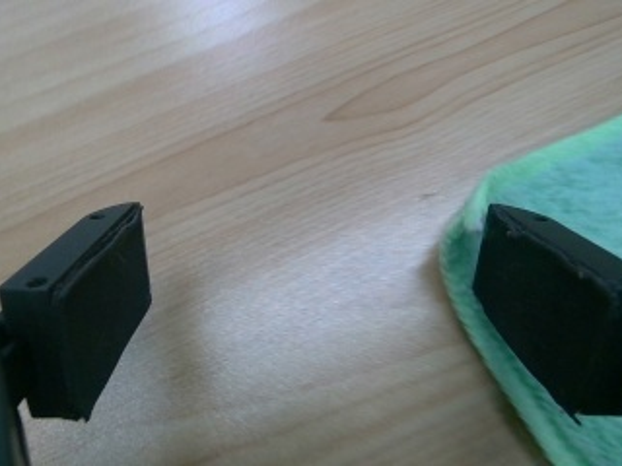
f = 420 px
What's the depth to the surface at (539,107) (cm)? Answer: About 13.5 centimeters.
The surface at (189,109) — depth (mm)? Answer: About 134 millimeters.
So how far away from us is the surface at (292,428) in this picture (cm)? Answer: About 9.7 centimeters.
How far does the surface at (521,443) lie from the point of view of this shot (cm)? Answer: About 9.7 centimeters.
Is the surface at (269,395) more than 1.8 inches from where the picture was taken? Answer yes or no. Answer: Yes.
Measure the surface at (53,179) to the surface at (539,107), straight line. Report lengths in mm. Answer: About 151 millimeters.
